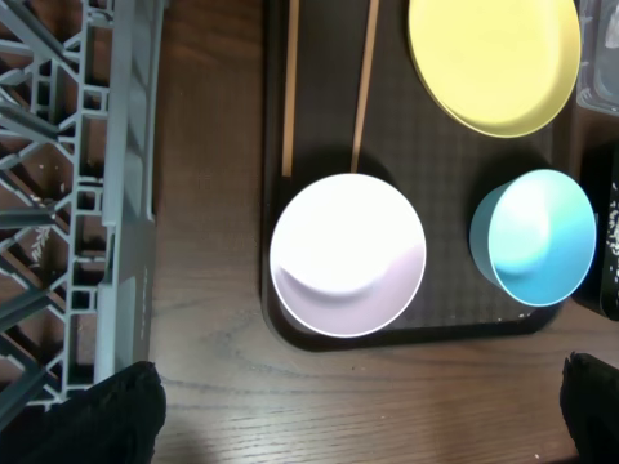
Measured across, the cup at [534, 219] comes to 4.5 inches.
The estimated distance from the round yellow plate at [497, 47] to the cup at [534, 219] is 6.6 inches.
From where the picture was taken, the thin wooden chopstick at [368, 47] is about 13.8 inches away.
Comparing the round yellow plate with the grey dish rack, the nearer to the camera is the grey dish rack.
